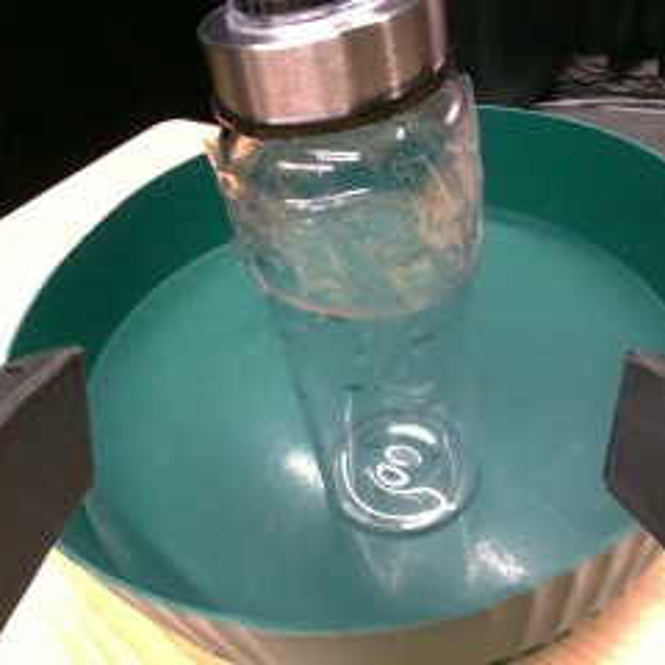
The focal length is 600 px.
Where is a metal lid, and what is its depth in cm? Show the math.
Position in the image: (314, 62)
Opposite edges: (209, 63), (447, 63)
Span in the image = 447 - 209 = 238 px
Physical span ~ 4.6 cm
Distance = focal length * physical span / span in the image = 600 * 4.6 / 238 = 11.6 cm
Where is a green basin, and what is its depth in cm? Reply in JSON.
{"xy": [209, 533], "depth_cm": 22.6}
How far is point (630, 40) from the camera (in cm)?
174.3
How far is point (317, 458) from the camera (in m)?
0.199
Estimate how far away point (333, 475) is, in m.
0.194
